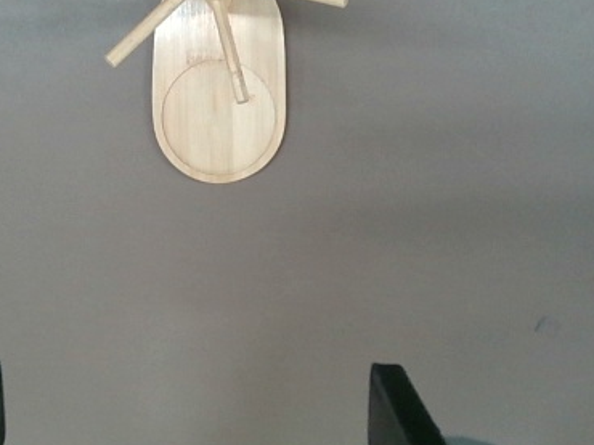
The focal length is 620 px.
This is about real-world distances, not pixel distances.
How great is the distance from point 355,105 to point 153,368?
1.215 feet

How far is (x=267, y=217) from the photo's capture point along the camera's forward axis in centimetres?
67.6

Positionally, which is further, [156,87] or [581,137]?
[581,137]

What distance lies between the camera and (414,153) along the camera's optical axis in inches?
26.47

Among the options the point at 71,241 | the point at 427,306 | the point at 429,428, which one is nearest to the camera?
the point at 429,428

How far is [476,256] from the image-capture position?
0.709m

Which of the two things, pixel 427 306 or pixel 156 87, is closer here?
pixel 156 87

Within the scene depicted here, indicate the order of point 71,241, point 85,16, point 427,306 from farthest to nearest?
point 427,306 > point 71,241 > point 85,16

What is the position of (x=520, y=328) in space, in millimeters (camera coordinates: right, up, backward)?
(246, -116, -736)

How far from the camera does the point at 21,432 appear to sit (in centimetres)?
71.9

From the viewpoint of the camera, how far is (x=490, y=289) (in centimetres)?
72.1

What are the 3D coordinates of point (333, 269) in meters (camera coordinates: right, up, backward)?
(0.038, -0.050, -0.698)

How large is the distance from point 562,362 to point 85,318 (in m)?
0.539

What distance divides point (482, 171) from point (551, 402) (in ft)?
0.938

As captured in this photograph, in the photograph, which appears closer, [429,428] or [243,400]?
[429,428]

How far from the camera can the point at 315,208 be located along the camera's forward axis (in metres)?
0.678

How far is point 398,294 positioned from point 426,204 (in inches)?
4.13

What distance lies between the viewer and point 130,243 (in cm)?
67.0

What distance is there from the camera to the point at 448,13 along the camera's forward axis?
0.637 m

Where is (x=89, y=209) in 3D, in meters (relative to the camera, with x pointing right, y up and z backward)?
(-0.225, 0.013, -0.656)

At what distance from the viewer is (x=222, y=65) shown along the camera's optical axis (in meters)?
0.621

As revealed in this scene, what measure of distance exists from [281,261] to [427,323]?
17.9cm

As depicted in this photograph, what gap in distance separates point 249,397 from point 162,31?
420mm
